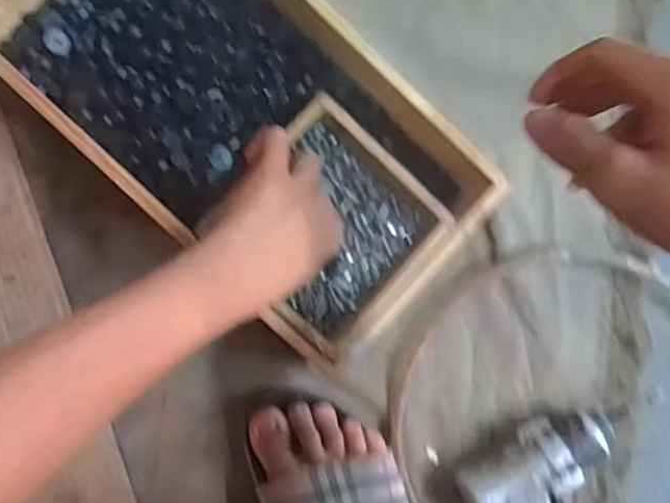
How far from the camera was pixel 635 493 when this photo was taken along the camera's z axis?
0.585m

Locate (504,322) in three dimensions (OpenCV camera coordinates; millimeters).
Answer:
(143, 60, 551)

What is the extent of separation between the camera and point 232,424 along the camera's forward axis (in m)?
0.517

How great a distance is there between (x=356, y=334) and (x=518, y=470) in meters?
0.184

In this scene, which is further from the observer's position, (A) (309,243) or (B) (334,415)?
(B) (334,415)

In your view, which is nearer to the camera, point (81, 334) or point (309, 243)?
point (81, 334)

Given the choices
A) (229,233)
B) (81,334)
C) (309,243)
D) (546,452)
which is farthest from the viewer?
(546,452)

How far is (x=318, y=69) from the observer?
0.481 metres

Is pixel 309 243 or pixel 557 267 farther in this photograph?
pixel 557 267

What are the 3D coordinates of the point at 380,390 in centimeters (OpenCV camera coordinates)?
(3.6, 11.6, 52.9)

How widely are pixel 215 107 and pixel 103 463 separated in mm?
302

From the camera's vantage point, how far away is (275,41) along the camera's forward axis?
470mm

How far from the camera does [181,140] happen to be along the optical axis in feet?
1.502

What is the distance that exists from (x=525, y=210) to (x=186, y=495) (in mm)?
374

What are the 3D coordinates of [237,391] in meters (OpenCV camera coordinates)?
(-0.084, 0.118, 0.519)

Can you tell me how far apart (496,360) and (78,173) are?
38.6 centimetres

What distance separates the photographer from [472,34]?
0.538 metres

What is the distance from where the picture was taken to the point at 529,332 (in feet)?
1.831

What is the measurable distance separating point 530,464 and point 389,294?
18.9cm

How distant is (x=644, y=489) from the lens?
0.587 meters

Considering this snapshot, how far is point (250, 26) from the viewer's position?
0.465 m

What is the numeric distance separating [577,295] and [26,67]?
494 mm

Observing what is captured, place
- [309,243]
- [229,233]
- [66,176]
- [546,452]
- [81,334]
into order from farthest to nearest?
[546,452] > [66,176] > [309,243] > [229,233] > [81,334]
